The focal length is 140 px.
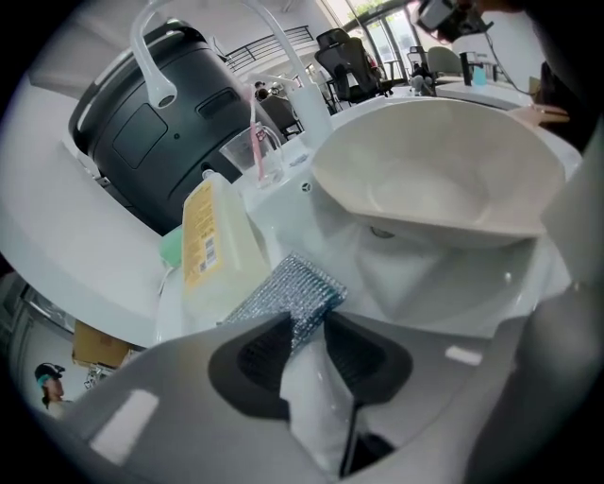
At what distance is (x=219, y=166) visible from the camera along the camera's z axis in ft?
1.176

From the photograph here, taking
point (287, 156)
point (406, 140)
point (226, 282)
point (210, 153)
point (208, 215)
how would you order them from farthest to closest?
point (210, 153), point (287, 156), point (406, 140), point (208, 215), point (226, 282)

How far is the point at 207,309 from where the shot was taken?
125 mm

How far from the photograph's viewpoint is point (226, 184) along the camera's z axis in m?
0.218

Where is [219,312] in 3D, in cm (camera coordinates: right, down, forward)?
(-9.2, 7.5, 12.8)

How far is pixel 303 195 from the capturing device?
0.814ft

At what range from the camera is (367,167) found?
22.1cm

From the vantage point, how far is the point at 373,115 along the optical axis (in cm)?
20.1

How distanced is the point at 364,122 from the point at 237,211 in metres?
0.279

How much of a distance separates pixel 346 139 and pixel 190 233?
11.36 inches

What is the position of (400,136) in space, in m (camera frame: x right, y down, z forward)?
(0.176, -0.196, 0.198)

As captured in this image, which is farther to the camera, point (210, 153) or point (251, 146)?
point (210, 153)

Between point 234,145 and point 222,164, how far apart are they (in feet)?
0.665

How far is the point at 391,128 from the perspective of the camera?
199 millimetres

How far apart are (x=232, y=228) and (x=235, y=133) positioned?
37.2cm

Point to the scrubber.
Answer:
(284,295)

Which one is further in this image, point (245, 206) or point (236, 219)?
point (245, 206)

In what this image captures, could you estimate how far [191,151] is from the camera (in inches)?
11.58
